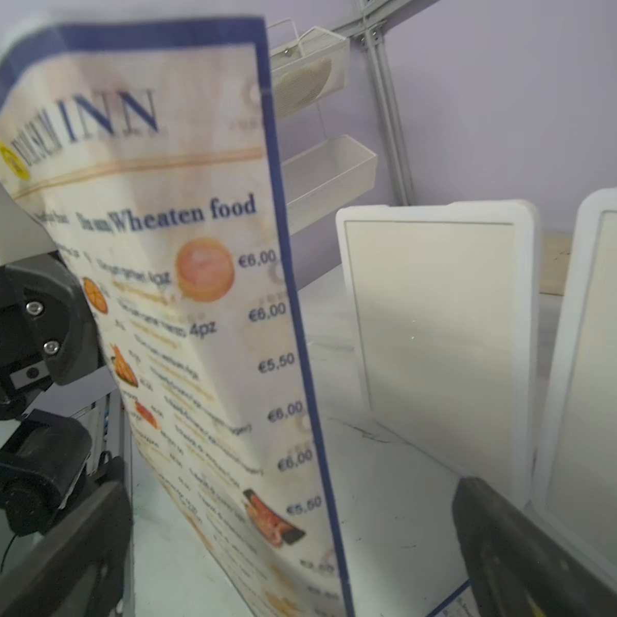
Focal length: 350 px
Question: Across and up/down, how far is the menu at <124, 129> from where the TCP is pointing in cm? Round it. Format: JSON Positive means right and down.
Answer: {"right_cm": -3, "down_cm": -9}

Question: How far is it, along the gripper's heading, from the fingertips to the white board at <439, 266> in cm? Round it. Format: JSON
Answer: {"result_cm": 17}

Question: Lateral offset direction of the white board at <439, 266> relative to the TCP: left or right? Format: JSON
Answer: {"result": "right"}

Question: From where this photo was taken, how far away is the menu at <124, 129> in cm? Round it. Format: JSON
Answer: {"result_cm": 6}

